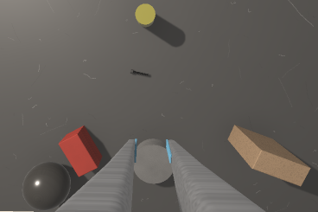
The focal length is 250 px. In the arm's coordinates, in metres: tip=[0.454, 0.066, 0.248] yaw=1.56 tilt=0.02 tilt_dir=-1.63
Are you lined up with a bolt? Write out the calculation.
Bolt: at (144, 73)
Spot straight below the gripper: (148, 79)
Offset right in the image ≈ -0.007 m
Offset up in the image ≈ 0.009 m
Image right, in the arm's axes = (cos(yaw), sin(yaw)) = (cos(1.56), sin(1.56)) = (0.011, 1.000)
Image up, in the arm's axes = (-sin(yaw), cos(yaw)) = (-1.000, 0.011)
Move = offset right × image right + offset up × image up = -0.007 × (0.011, 1.000) + 0.009 × (-1.000, 0.011) = (-0.009, -0.007) m
Goal = tip + move = (0.454, 0.066) + (-0.009, -0.007) = (0.445, 0.059) m
Length of the move = √((-0.009)² + (-0.007)²) = 0.011 m
Lined up (within 0.02 m)? 0.011 < 0.02, so yes
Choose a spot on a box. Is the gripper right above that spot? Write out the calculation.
Box: at (268, 156)
Spot straight below the gripper: (148, 79)
Offset right in the image ≈ 0.139 m
Offset up in the image ≈ -0.074 m
Image right, in the arm's axes = (cos(yaw), sin(yaw)) = (cos(1.56), sin(1.56)) = (0.011, 1.000)
Image up, in the arm's axes = (-sin(yaw), cos(yaw)) = (-1.000, 0.011)
Move = offset right × image right + offset up × image up = 0.139 × (0.011, 1.000) + (-0.074) × (-1.000, 0.011) = (0.076, 0.138) m
Goal = tip + move = (0.454, 0.066) + (0.076, 0.138) = (0.530, 0.204) m
Length of the move = √(0.076² + 0.138²) = 0.158 m
Lined up (within 0.02 m)? 0.158 ≥ 0.02, so no
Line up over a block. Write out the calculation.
Block: at (80, 150)
Spot straight below the gripper: (148, 79)
Offset right in the image ≈ -0.094 m
Offset up in the image ≈ -0.097 m
Image right, in the arm's axes = (cos(yaw), sin(yaw)) = (cos(1.56), sin(1.56)) = (0.011, 1.000)
Image up, in the arm's axes = (-sin(yaw), cos(yaw)) = (-1.000, 0.011)
Move = offset right × image right + offset up × image up = -0.094 × (0.011, 1.000) + (-0.097) × (-1.000, 0.011) = (0.096, -0.095) m
Goal = tip + move = (0.454, 0.066) + (0.096, -0.095) = (0.550, -0.029) m
Length of the move = √(0.096² + (-0.095)²) = 0.135 m
Lined up to begin with (within 0.02 m)? 0.135 ≥ 0.02, so no
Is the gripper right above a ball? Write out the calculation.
Ball: at (45, 186)
Spot straight below the gripper: (148, 79)
Offset right in the image ≈ -0.136 m
Offset up in the image ≈ -0.138 m
Image right, in the arm's axes = (cos(yaw), sin(yaw)) = (cos(1.56), sin(1.56)) = (0.011, 1.000)
Image up, in the arm's axes = (-sin(yaw), cos(yaw)) = (-1.000, 0.011)
Move = offset right × image right + offset up × image up = -0.136 × (0.011, 1.000) + (-0.138) × (-1.000, 0.011) = (0.137, -0.138) m
Goal = tip + move = (0.454, 0.066) + (0.137, -0.138) = (0.591, -0.072) m
Length of the move = √(0.137² + (-0.138)²) = 0.194 m
Lined up (within 0.02 m)? 0.194 ≥ 0.02, so no
